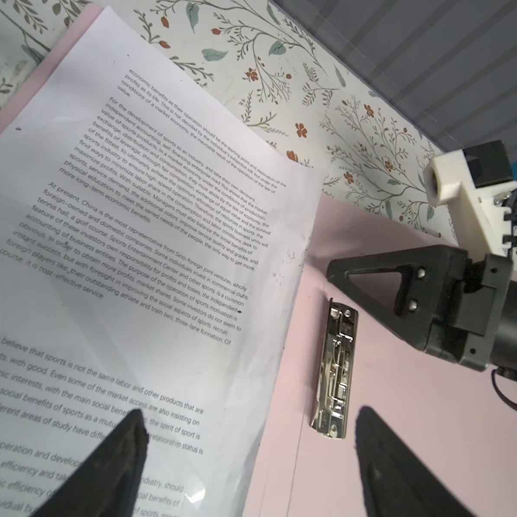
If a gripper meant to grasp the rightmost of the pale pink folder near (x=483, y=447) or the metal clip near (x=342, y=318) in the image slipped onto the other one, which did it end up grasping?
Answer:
the metal clip
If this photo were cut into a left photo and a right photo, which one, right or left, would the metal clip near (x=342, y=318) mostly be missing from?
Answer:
left
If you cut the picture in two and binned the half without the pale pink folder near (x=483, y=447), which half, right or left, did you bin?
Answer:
left
